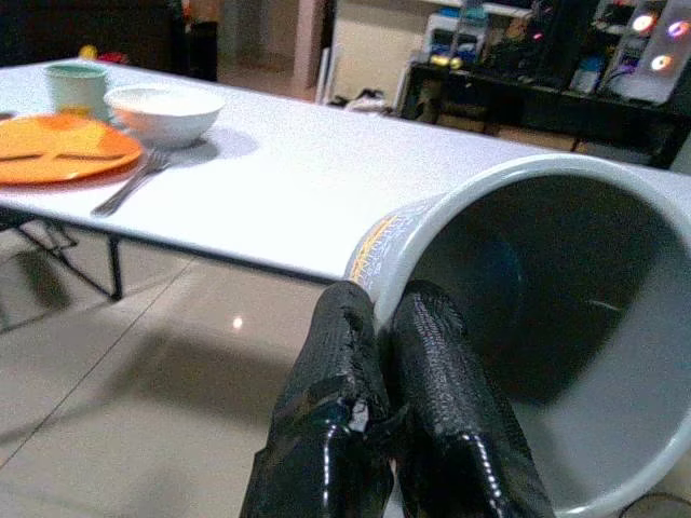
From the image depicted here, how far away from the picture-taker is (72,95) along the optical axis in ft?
1.914

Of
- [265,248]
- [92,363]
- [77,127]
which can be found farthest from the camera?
[92,363]

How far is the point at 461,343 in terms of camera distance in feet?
0.225

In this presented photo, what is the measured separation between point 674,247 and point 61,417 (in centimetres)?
114.0

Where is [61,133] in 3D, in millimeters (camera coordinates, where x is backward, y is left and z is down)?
(-529, 346, -148)

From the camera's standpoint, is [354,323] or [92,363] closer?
[354,323]

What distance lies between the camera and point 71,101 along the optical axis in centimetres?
58.5

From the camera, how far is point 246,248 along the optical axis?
16.06 inches

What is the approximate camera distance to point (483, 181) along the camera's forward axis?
0.087m

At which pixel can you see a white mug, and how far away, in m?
[605,357], 0.116 m

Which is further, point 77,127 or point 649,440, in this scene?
point 77,127

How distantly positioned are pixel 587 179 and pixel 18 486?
1085mm

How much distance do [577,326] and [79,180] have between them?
497 mm

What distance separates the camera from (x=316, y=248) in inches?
16.80

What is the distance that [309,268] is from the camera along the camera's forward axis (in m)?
0.394

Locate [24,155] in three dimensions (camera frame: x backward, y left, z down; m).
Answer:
(-0.469, 0.346, -0.107)

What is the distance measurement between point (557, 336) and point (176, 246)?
0.360m

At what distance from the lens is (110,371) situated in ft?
3.524
